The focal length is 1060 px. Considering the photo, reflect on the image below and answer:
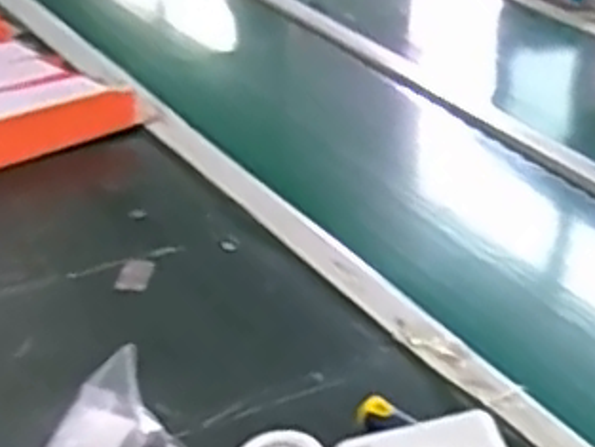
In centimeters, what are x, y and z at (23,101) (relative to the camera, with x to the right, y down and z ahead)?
(-28.4, -12.5, 113.7)

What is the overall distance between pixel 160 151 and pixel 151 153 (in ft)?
0.034

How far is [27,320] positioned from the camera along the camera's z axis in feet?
2.830

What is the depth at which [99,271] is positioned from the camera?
0.933m

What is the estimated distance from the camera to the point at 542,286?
1.987 meters

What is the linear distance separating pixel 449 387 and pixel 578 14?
1003 mm

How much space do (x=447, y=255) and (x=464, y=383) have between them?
1.119 m

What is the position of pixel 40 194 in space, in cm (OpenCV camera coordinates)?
(-25.6, -2.7, 108.4)

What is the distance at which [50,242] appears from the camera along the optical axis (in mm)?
975

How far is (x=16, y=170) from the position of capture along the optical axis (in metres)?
1.118

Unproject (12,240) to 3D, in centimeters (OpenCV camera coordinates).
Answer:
(-25.7, 1.7, 97.3)

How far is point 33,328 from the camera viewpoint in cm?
85.4

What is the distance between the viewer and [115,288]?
915 millimetres

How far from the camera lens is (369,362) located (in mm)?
833

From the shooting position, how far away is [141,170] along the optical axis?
1.119m
